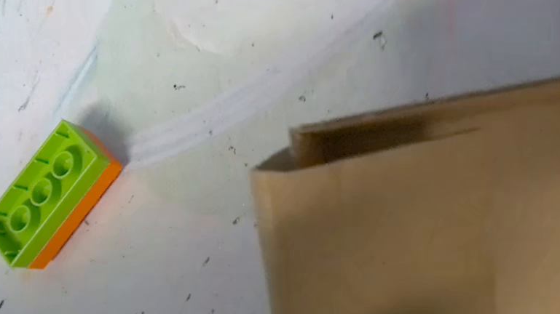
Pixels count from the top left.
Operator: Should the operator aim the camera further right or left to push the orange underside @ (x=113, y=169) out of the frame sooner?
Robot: right
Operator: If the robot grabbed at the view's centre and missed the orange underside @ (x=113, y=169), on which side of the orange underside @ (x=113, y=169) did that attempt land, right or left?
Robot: right
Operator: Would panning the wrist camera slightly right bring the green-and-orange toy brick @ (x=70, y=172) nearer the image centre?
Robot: no
